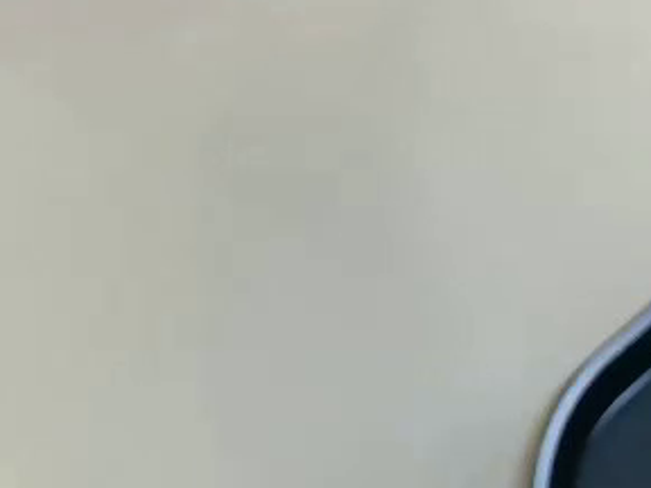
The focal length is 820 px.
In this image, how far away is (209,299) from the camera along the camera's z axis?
0.261m

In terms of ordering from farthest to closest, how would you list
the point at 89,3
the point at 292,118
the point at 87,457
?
the point at 89,3 → the point at 292,118 → the point at 87,457

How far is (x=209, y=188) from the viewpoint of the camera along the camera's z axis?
0.899 feet

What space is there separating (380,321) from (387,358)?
1.2 cm

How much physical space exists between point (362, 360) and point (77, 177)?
0.394 ft

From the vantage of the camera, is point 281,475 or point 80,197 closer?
point 281,475

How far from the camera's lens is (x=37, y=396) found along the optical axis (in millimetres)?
258

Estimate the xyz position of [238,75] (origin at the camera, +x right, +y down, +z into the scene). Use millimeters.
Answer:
(-30, -60, 287)

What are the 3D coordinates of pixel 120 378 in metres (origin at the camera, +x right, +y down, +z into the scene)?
(-0.066, 0.043, 0.257)

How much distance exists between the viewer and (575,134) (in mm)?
264

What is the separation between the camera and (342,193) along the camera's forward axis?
0.267 meters

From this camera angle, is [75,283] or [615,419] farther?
[75,283]

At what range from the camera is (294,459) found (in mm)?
241

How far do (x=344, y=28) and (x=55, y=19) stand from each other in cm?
11.5

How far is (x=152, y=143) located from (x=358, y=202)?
7.6cm

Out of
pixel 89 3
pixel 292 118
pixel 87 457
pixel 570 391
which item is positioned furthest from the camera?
pixel 89 3

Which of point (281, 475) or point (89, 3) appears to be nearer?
point (281, 475)

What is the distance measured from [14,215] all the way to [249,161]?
8.7cm

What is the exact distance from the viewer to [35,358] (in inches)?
10.35

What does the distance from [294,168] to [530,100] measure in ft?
0.269

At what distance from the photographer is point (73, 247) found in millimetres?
274

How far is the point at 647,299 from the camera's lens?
0.799 feet

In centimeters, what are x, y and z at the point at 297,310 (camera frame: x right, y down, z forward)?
(-0.9, 2.1, 25.6)
